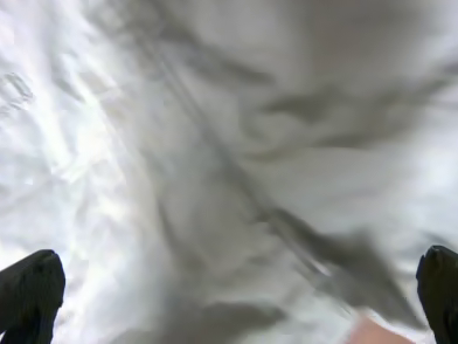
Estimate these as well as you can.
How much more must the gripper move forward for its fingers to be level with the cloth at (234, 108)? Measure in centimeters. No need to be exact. 13 cm
